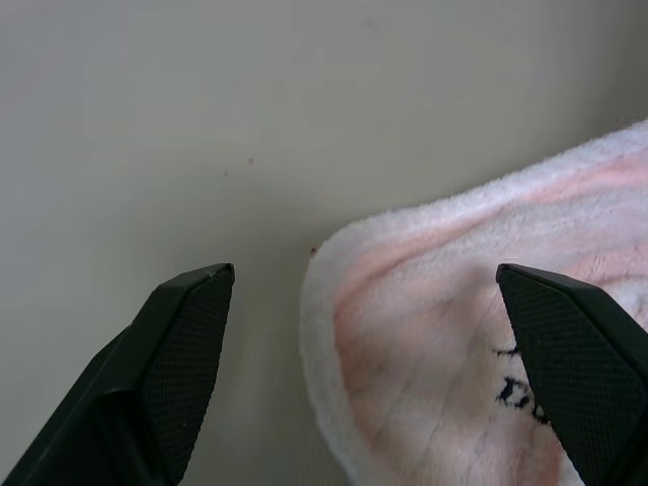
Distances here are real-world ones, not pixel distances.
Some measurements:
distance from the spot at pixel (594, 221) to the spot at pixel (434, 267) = 55 millimeters
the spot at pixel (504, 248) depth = 127 millimeters
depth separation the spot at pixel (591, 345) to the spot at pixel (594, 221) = 61 millimeters
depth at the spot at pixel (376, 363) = 116 millimeters
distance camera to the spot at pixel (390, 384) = 113 millimeters
